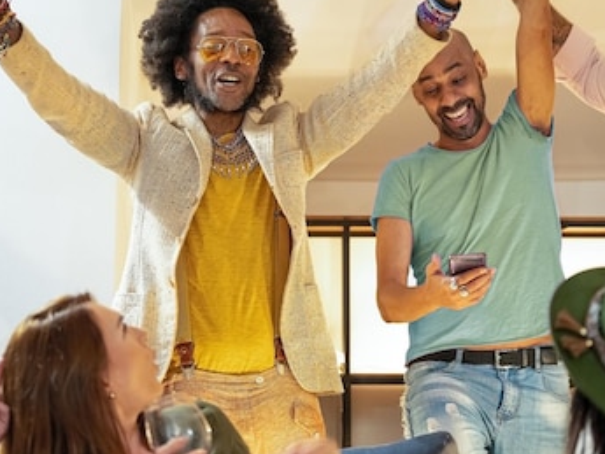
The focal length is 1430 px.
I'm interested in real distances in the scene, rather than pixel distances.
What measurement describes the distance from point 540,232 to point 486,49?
1.40m

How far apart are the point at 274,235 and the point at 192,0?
64 centimetres

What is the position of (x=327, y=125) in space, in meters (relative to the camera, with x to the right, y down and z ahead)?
(0.06, -0.25, 3.47)

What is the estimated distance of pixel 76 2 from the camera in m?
4.01

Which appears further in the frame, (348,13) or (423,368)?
(348,13)

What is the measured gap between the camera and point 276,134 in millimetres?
3392

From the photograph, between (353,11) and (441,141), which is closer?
(441,141)

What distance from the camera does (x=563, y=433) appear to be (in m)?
3.23

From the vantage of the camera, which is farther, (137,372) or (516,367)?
(516,367)

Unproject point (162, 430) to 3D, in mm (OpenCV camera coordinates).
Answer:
(-216, 314, 2224)

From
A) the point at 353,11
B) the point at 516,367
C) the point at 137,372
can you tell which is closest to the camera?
the point at 137,372

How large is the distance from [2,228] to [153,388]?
60.0 inches

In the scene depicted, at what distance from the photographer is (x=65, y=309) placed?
2504 millimetres

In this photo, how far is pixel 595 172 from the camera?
206 inches

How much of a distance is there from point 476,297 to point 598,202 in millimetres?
2199

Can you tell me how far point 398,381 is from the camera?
511 centimetres

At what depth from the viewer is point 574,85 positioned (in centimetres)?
373

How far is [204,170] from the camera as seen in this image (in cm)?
334

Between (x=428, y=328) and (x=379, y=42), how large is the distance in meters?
1.49

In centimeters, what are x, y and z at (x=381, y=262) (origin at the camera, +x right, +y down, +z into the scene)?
(19, 9, 346)

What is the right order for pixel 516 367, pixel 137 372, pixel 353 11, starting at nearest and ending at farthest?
pixel 137 372
pixel 516 367
pixel 353 11

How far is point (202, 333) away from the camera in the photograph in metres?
3.32

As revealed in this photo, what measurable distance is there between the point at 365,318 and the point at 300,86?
940 mm
